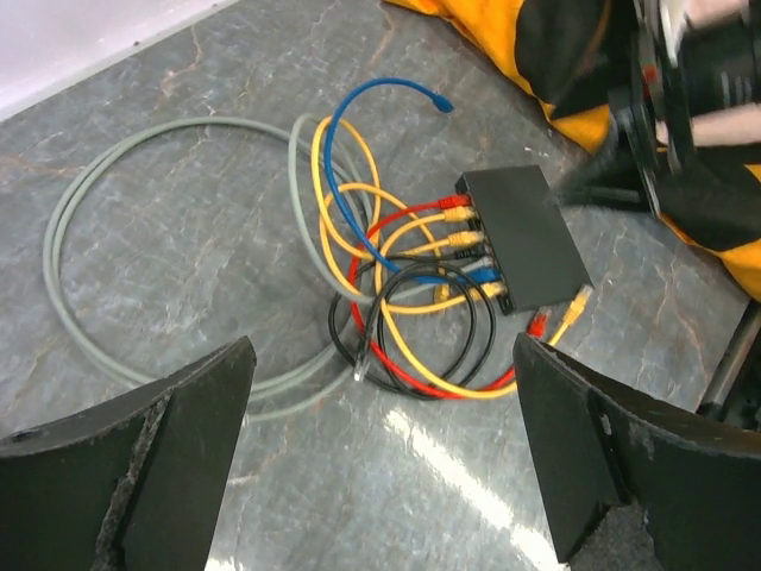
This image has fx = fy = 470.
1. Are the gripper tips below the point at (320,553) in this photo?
No.
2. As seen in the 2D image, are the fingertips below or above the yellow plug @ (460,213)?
Below.
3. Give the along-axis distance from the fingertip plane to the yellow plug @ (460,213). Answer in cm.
28.9 centimetres.
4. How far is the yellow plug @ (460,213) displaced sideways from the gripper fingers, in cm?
7.9 centimetres to the right.
